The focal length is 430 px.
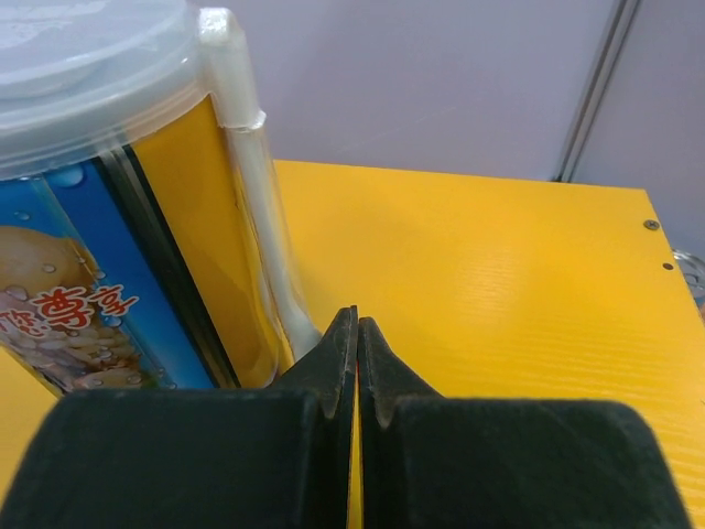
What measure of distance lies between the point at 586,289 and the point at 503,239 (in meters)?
0.049

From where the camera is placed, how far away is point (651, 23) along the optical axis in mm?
651

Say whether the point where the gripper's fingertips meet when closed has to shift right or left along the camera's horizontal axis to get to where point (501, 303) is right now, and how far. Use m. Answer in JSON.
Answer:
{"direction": "right", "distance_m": 0.069}

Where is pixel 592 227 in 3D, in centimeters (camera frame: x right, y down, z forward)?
(13.2, -2.3, 24.2)

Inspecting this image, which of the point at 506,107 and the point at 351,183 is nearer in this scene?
the point at 351,183

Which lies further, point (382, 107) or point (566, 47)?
point (566, 47)

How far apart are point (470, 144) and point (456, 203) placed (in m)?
0.444

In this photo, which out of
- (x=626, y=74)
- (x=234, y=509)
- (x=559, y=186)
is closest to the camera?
(x=234, y=509)

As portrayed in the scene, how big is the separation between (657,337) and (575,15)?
62.1 cm

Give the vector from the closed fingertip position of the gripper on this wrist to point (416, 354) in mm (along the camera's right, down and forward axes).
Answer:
(26, 19, 39)

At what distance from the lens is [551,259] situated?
0.740ft

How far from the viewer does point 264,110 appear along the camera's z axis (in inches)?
17.05

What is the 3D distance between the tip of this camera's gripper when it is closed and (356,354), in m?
0.045

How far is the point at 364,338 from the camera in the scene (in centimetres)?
11.4

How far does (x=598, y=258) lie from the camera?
0.226 m

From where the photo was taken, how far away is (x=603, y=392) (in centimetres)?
17.3

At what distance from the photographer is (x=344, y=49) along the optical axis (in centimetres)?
44.4

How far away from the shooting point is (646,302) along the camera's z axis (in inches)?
8.10

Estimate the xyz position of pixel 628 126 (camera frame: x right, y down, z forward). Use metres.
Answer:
(0.469, -0.248, 0.741)

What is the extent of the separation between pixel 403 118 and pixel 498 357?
429 mm

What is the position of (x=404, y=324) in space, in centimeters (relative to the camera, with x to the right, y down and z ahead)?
(2.1, 2.6, 19.9)

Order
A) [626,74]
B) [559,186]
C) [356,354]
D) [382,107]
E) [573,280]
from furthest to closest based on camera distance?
[626,74] → [382,107] → [559,186] → [573,280] → [356,354]

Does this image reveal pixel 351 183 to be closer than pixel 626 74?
Yes

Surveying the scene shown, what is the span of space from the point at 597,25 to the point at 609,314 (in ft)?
2.198

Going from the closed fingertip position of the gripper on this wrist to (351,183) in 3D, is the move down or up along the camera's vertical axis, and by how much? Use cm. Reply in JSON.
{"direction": "up", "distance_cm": 7.3}

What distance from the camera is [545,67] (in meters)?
0.657
